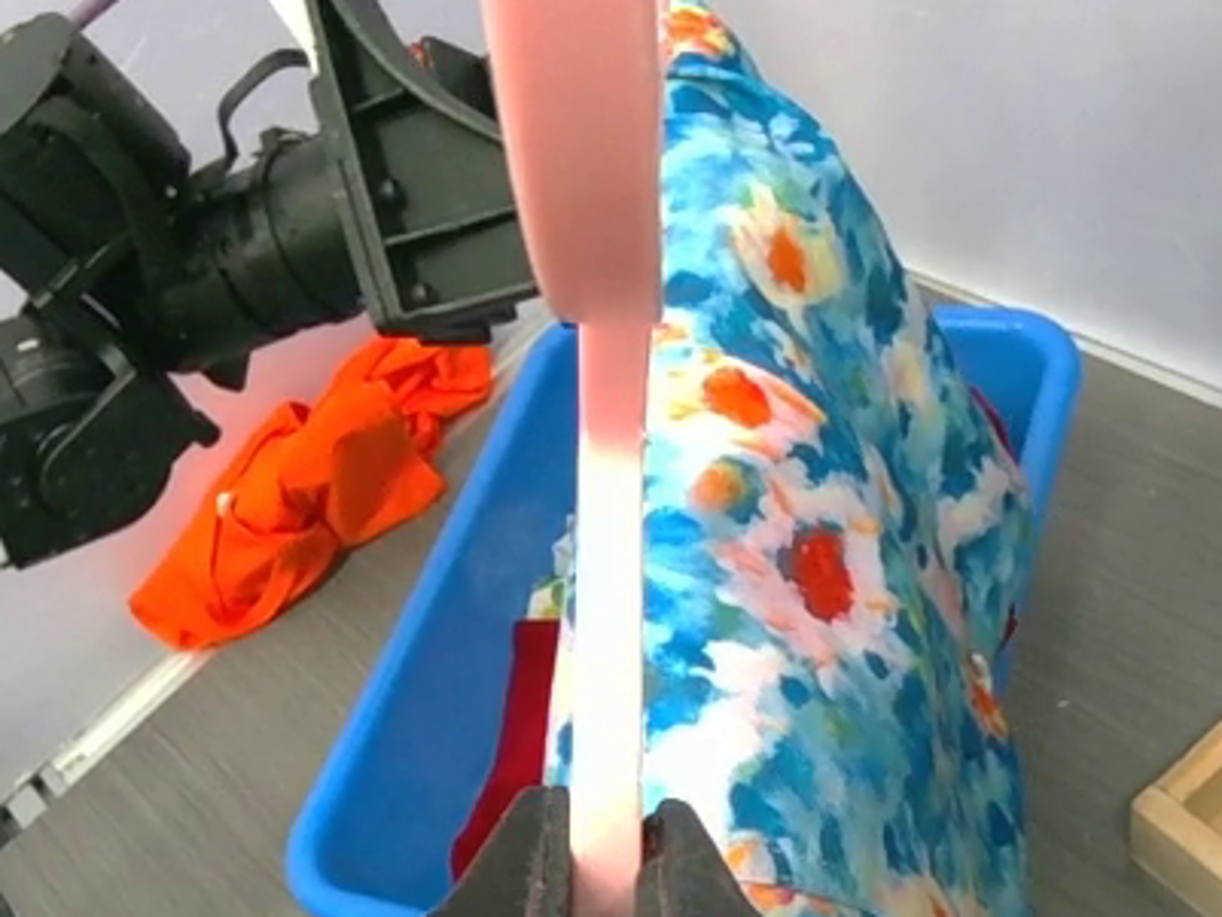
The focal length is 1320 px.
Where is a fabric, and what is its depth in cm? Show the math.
Position in the image: (333, 479)
Edges: (137, 619), (488, 356)
Span in pixels = √((488 - 137)² + (619 - 356)²) = 439 px
Real span ≈ 31.4 cm
Depth = focal length × real span / span in pixels = 1320 × 31.4 / 439 = 94.4 cm
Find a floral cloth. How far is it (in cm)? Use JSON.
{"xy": [836, 501], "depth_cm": 27.0}
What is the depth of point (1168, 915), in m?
0.611
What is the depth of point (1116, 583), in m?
0.717
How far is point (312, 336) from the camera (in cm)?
93.6
